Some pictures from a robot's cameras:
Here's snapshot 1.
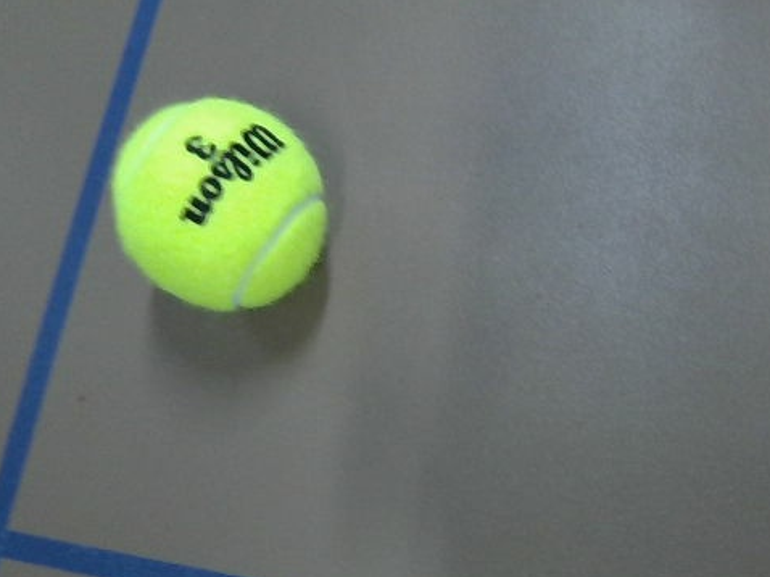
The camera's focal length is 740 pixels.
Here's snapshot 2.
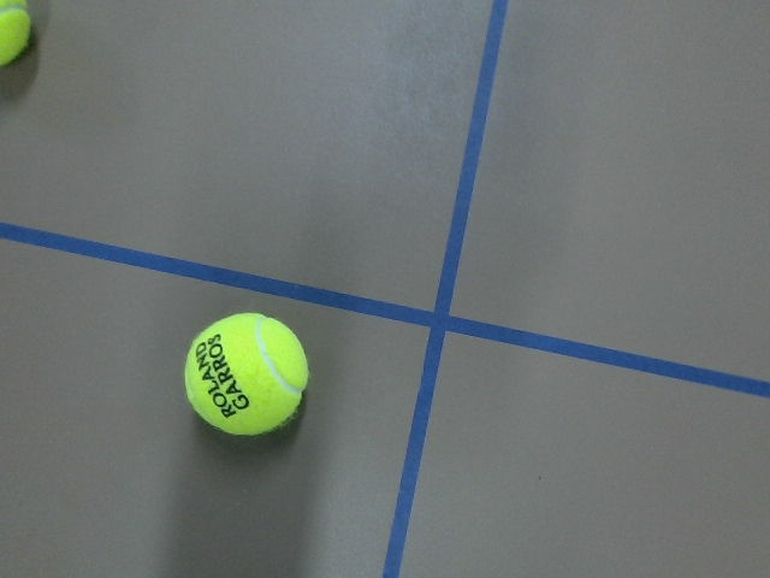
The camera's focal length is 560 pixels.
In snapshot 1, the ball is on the left.
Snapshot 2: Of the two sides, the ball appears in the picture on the left.
